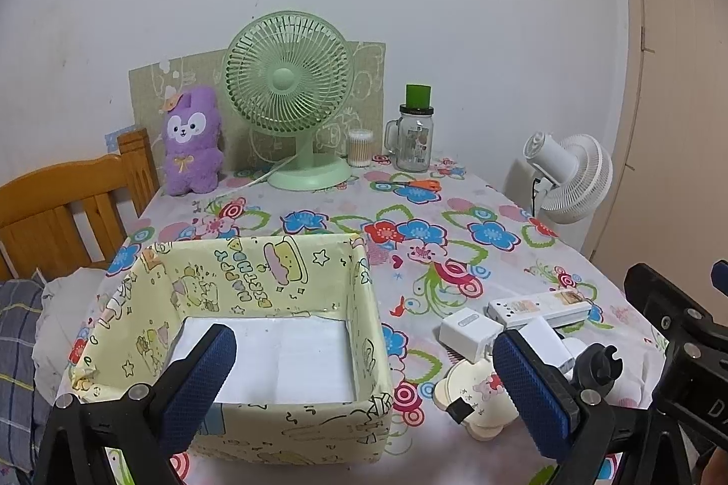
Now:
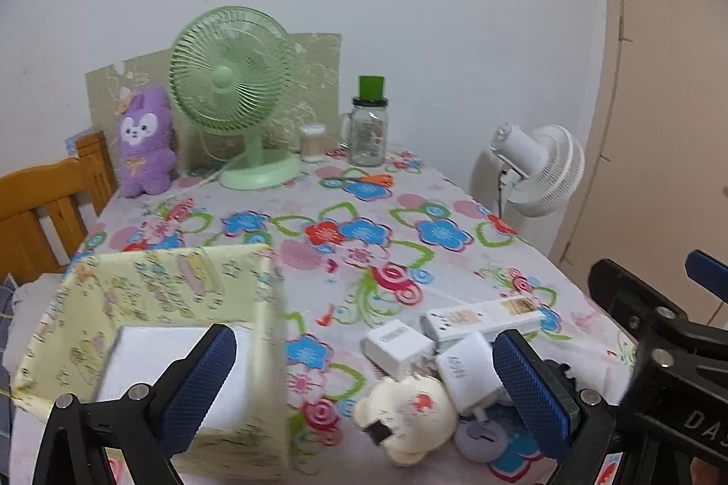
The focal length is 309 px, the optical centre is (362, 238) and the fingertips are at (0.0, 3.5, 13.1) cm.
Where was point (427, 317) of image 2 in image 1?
[491, 307]
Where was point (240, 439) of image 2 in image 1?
[374, 408]
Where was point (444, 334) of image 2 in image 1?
[510, 320]
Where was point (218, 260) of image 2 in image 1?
[307, 249]
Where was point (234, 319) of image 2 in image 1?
[313, 309]
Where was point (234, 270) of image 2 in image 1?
[323, 258]
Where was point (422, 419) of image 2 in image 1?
[497, 396]
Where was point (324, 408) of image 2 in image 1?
[406, 391]
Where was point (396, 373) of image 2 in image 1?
[473, 355]
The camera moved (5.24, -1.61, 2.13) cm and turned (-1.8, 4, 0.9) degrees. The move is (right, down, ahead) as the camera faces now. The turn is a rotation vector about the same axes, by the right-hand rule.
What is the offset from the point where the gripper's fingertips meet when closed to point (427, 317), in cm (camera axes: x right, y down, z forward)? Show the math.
Same point in image 1: (491, 307)
Lens distortion: too large to triangulate
Estimated depth: about 28.2 cm
Right of the camera: about 6.1 cm
Down from the camera: about 7.5 cm
From the fingertips = (right, down, depth) - fingertips = (6.1, 7.5, 28.2) - (0.0, 3.5, 13.1) = (6.1, 4.0, 15.1) cm
Between the fingers? no
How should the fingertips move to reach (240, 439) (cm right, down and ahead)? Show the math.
Same point in image 1: (374, 408)
Lens distortion: too large to triangulate
Estimated depth: about 11.2 cm
Right of the camera: about -5.6 cm
Down from the camera: about 9.2 cm
From the fingertips = (right, down, depth) - fingertips = (-5.6, 9.2, 11.2) - (0.0, 3.5, 13.1) = (-5.6, 5.7, -1.9) cm
Between the fingers? no
